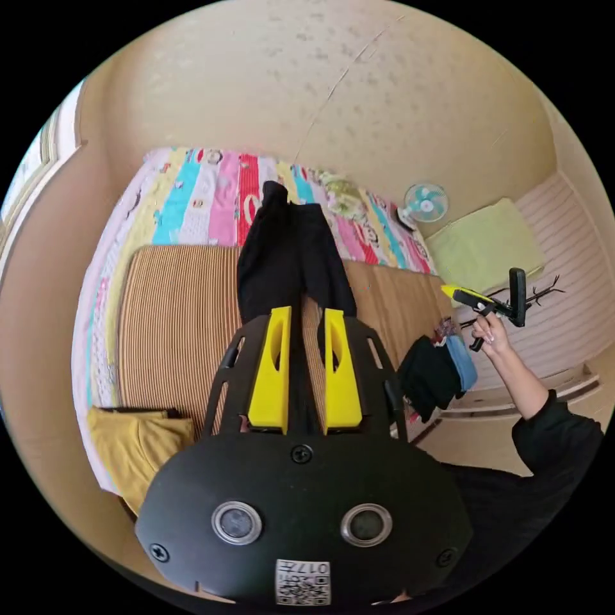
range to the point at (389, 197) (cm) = 127.9
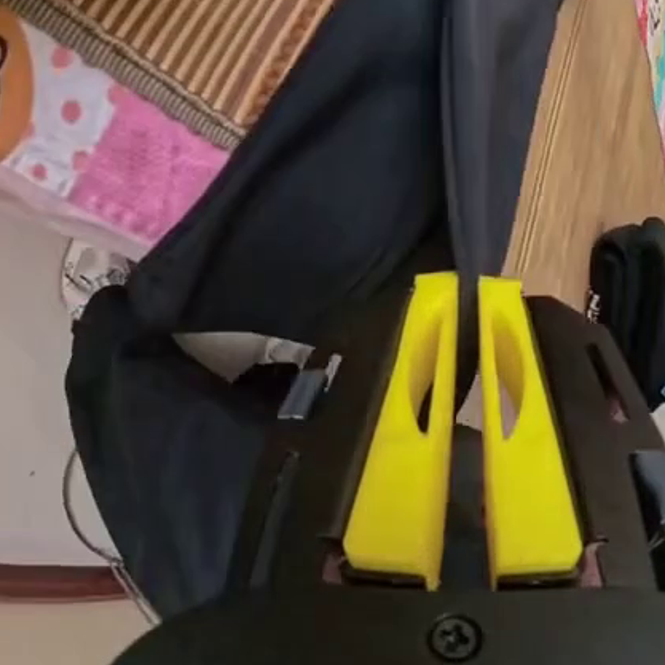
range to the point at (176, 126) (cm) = 21.4
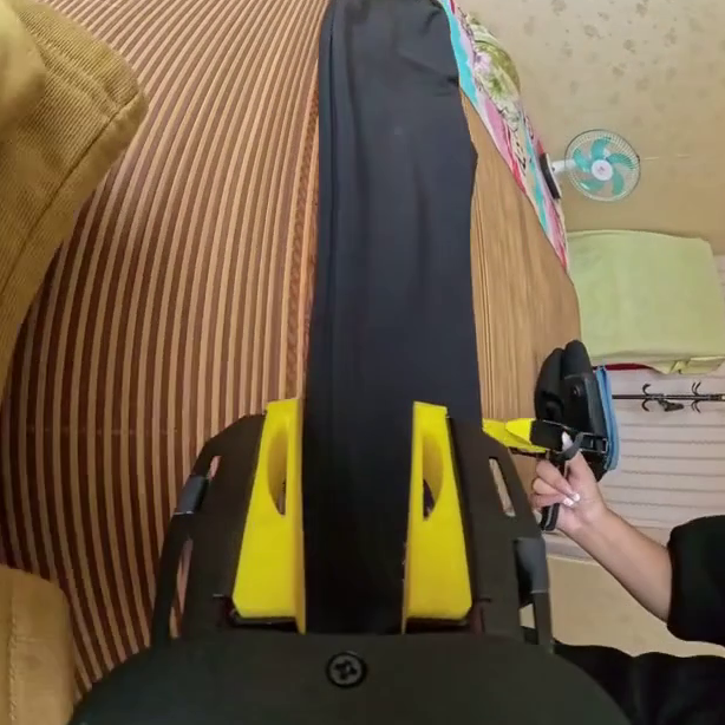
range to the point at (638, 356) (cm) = 182.7
